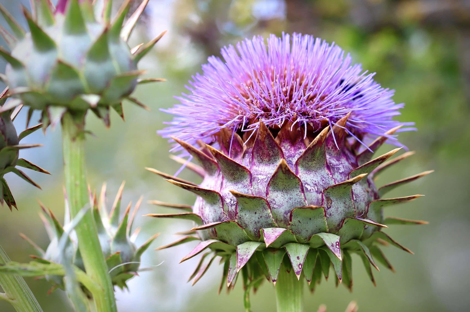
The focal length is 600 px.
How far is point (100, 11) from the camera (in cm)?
17.2
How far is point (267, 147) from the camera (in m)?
0.201
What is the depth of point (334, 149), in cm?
20.8
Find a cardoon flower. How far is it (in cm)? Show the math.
Position in the image: (286, 165)
Edges: (273, 35), (298, 309)
Size in the image = sqrt((298 - 273)^2 + (309 - 35)^2) = 275 px
Physical size: about 9.5 cm
Distance = focal length * physical size / size in the image = 600 * 9.5 / 275 = 20.7 cm
